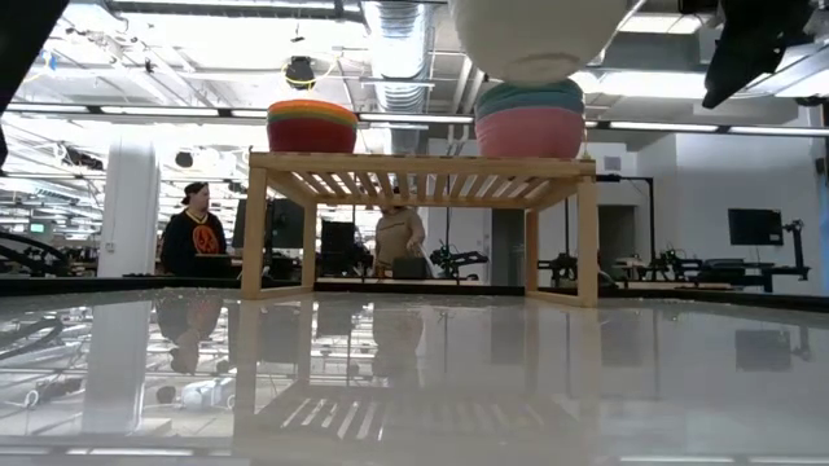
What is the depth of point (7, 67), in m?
0.361
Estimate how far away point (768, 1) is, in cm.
34.5
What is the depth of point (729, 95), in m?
0.419
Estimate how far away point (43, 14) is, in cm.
35.9
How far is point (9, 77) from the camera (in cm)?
36.6
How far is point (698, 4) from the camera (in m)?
0.435
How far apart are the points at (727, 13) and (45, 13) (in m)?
0.587
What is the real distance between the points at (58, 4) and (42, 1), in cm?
1.2
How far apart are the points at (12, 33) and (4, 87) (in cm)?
4.9
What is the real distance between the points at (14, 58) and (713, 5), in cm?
65.6
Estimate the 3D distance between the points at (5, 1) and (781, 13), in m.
0.627
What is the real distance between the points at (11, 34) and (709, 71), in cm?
60.3
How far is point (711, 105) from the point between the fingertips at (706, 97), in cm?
2.4
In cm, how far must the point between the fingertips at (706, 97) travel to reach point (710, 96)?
2.6
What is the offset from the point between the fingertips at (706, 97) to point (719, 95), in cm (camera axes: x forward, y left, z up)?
1.5, -2.4, 0.7
